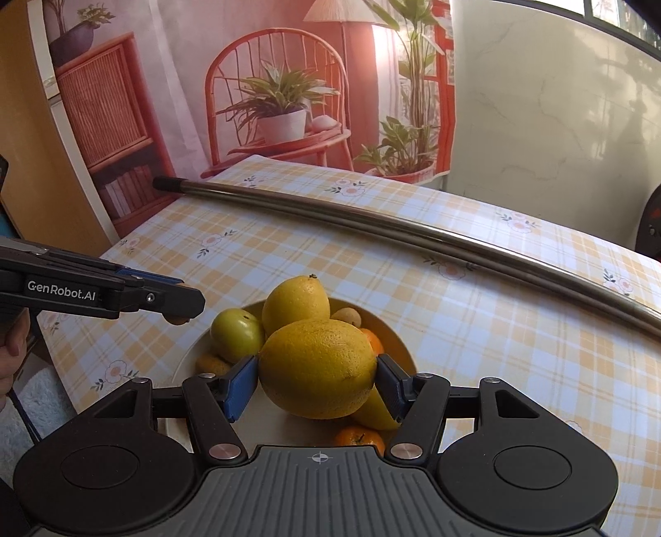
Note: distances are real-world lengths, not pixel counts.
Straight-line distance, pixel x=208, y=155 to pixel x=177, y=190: 21 cm.
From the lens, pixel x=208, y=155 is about 72 cm away.
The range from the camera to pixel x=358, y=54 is 71 cm.
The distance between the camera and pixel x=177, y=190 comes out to 57 cm.
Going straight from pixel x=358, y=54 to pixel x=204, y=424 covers 98 cm.
